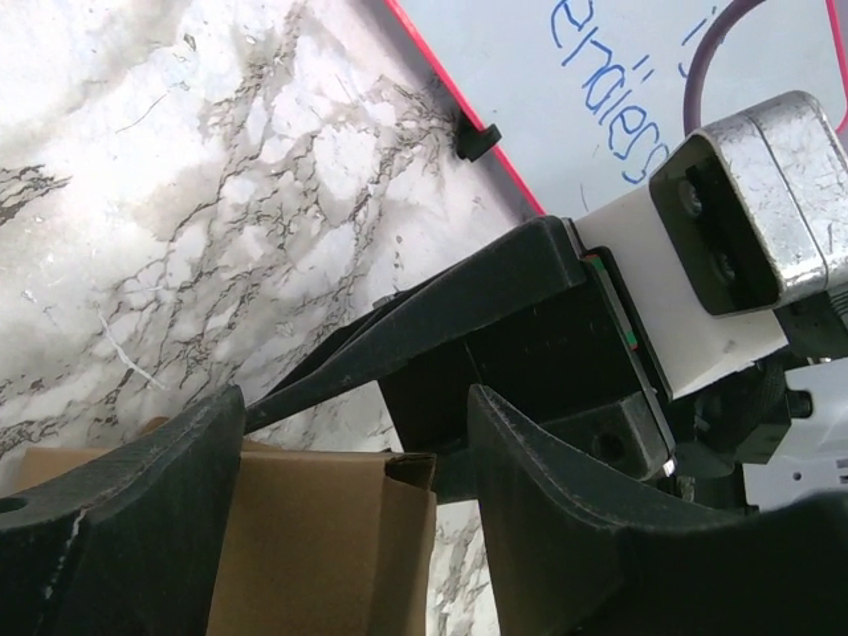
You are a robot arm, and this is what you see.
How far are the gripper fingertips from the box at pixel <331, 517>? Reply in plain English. The box at pixel <331, 517> sits 0.031 m from the gripper's fingertips.
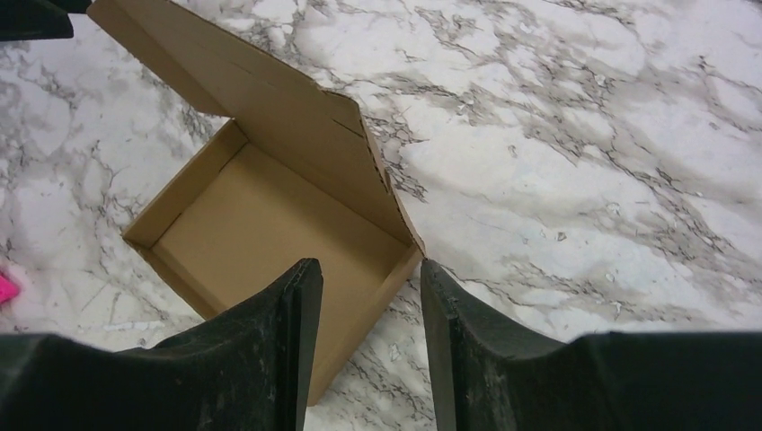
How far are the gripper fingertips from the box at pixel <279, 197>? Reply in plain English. The box at pixel <279, 197> sits 0.201 m from the gripper's fingertips.
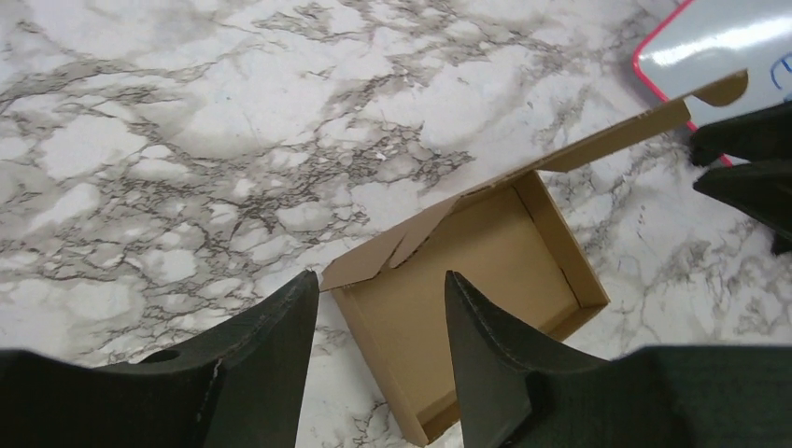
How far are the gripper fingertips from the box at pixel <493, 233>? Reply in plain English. The box at pixel <493, 233> sits 0.223 m from the gripper's fingertips.
